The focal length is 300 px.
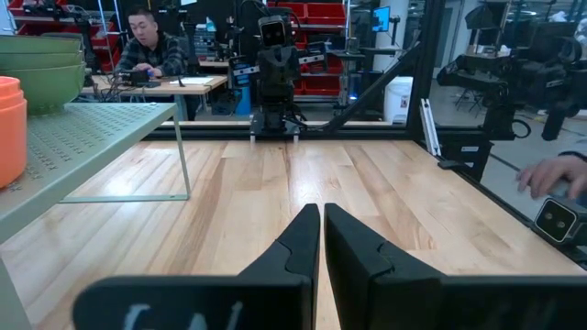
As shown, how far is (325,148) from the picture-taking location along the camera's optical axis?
70.4cm

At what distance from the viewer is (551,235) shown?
372mm

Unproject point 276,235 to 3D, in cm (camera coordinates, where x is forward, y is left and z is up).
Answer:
(39.2, 2.6, -8.8)

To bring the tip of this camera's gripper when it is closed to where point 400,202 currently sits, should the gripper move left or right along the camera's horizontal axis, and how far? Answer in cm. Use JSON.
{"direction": "right", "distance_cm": 15.8}

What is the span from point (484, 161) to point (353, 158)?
41.4 centimetres

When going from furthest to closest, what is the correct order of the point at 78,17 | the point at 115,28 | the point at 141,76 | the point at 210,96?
1. the point at 115,28
2. the point at 78,17
3. the point at 210,96
4. the point at 141,76

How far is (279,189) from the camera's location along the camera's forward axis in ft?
1.68

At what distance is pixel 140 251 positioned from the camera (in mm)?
356

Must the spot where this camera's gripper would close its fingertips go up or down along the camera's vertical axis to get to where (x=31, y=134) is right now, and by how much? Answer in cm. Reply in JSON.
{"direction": "up", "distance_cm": 5.2}

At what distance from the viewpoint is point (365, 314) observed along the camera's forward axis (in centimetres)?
6.3

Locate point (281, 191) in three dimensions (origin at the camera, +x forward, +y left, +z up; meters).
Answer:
(0.504, 0.025, -0.038)

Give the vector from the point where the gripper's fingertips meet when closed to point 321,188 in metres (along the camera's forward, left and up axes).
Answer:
(0.407, -0.034, -0.016)

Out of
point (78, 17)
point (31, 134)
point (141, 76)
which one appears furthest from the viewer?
point (78, 17)

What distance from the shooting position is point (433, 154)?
2.225ft

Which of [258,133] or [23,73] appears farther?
[258,133]

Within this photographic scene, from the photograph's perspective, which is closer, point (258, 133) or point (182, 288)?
point (182, 288)

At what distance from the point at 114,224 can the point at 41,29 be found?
3.68 meters

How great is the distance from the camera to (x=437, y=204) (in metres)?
0.47

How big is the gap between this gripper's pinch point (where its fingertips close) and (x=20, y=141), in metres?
0.20

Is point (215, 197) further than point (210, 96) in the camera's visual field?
No

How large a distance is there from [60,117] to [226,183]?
0.826ft

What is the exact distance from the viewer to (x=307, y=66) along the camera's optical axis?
58.2 cm

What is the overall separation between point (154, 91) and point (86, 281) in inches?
72.19

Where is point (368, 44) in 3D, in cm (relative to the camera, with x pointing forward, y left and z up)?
(376.4, -92.0, 157.9)

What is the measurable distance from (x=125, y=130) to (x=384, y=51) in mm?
3684

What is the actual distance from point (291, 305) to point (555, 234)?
1.538 feet

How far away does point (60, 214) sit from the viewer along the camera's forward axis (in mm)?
424
